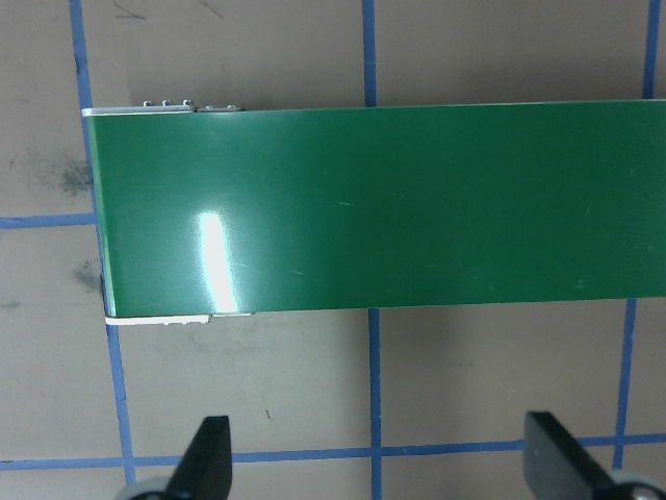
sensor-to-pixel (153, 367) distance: 0.452 metres
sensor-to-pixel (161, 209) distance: 0.359 metres
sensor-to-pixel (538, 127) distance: 0.358 metres
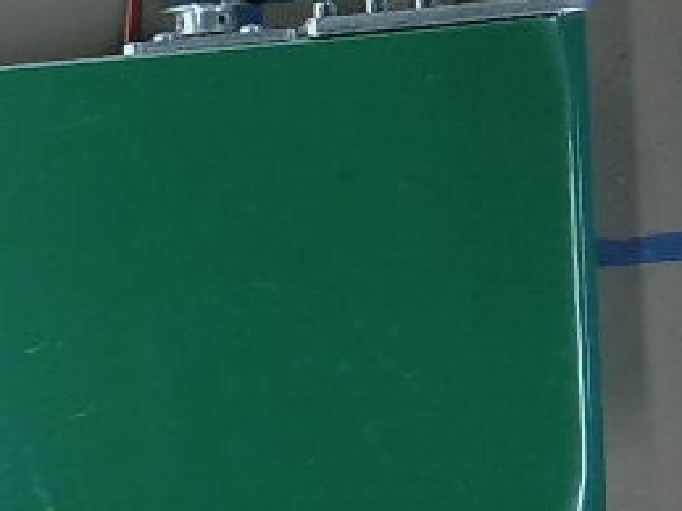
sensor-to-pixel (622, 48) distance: 0.431 metres
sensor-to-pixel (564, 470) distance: 0.373 metres
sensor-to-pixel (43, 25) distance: 0.402 metres
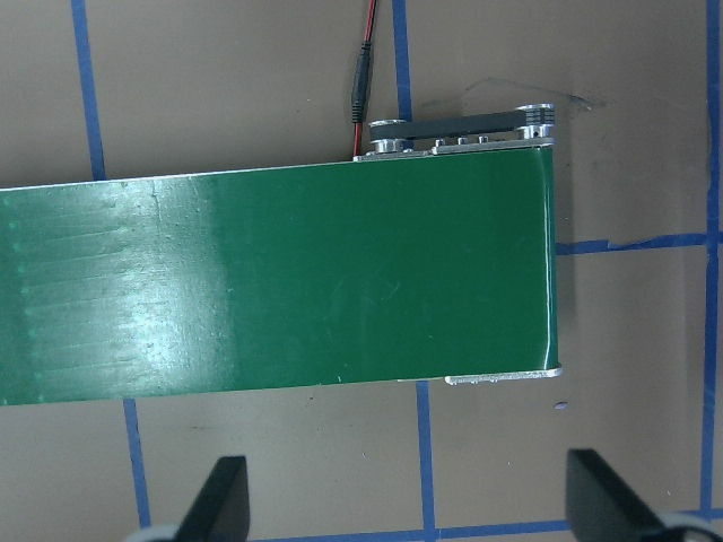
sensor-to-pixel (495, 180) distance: 0.348 metres
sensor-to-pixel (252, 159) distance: 0.409 metres
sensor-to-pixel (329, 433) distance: 0.439 metres
